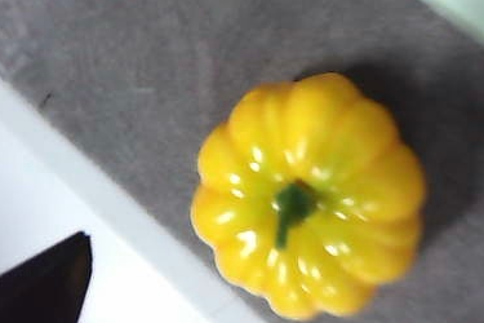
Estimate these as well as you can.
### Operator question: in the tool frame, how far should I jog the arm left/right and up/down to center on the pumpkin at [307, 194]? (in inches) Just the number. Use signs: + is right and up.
(0.2, -0.8)

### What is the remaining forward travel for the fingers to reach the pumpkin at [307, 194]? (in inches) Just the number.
2.3

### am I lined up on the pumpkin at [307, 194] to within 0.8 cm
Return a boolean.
False

